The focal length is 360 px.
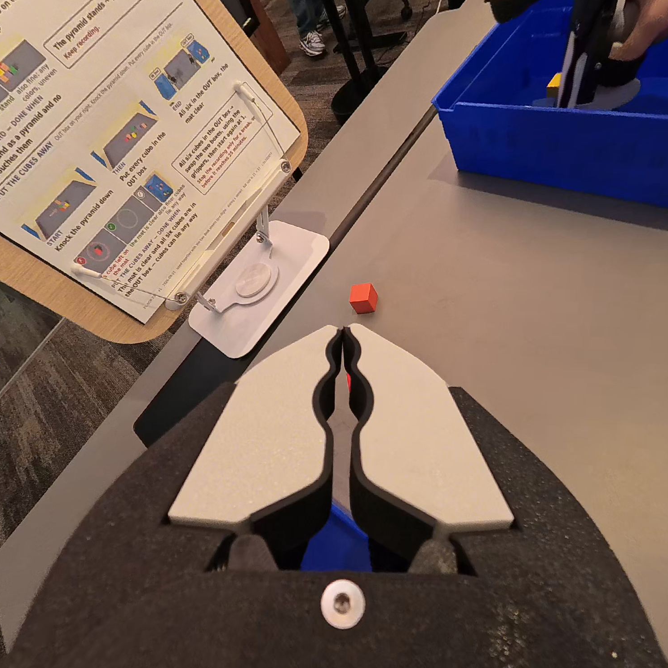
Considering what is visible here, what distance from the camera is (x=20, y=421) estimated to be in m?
2.09

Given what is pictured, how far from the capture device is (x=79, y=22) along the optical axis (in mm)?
332

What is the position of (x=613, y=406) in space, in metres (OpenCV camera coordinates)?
(0.234, 0.061, 0.291)

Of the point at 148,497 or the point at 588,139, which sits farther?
the point at 588,139

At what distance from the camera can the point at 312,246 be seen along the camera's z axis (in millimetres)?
551

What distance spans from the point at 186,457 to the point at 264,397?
0.075 feet

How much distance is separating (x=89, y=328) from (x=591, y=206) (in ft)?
1.76

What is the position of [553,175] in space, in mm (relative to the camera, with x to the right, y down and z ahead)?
(248, -177, 407)

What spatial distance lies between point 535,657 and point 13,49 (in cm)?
47.5

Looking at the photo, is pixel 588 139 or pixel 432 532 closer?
pixel 432 532

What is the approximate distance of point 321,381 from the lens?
97 millimetres

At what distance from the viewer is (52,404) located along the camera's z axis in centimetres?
202.7

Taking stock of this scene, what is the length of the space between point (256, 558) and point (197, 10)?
19.23 inches

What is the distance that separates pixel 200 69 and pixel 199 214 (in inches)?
5.53

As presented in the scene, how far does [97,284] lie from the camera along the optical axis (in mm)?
360

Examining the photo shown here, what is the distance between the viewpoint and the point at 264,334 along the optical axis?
51.2 centimetres

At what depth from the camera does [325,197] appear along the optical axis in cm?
60.5

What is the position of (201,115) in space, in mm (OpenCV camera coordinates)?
(-134, -222, 388)

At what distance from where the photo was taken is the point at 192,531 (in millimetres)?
61
